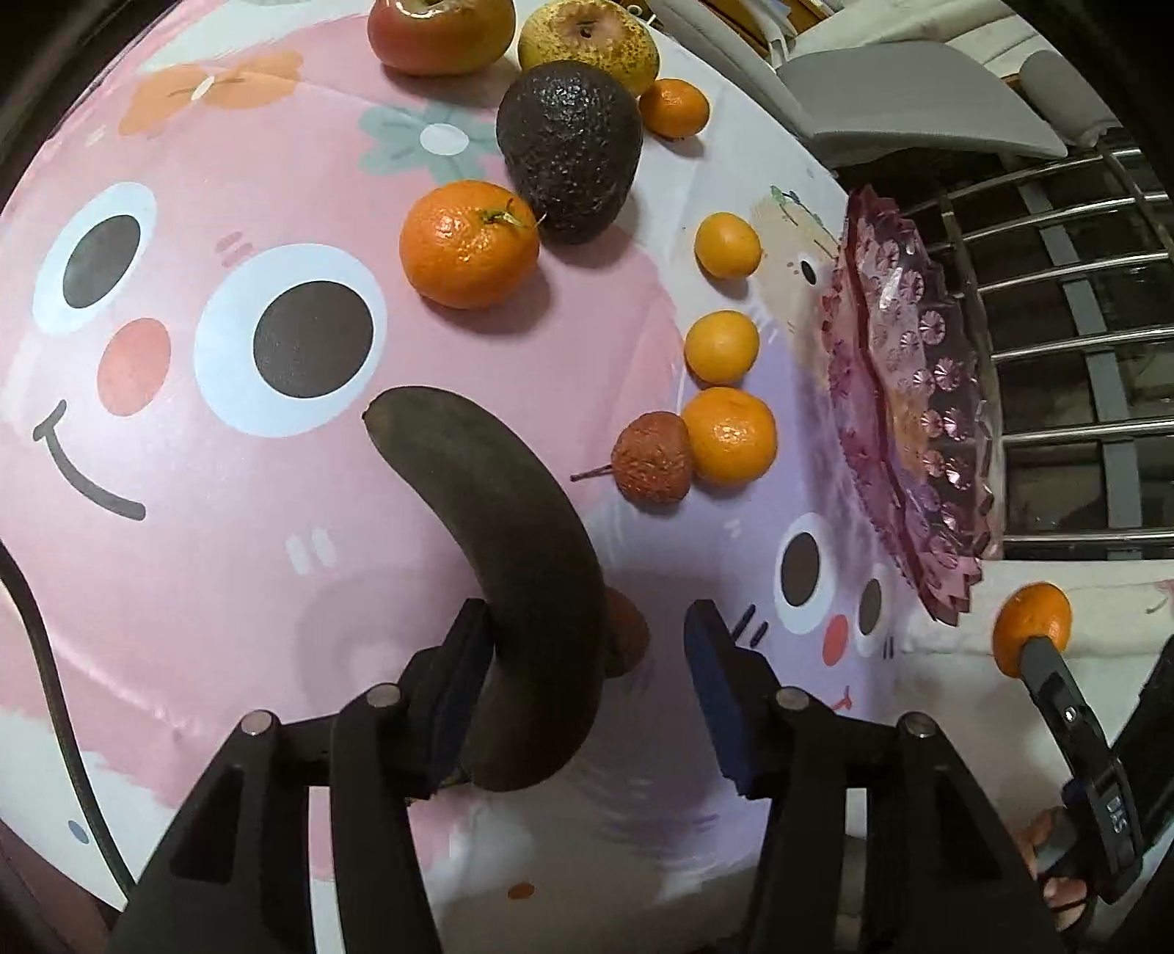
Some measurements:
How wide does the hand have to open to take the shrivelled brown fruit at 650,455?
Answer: 27 mm
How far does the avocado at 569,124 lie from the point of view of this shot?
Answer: 114 mm
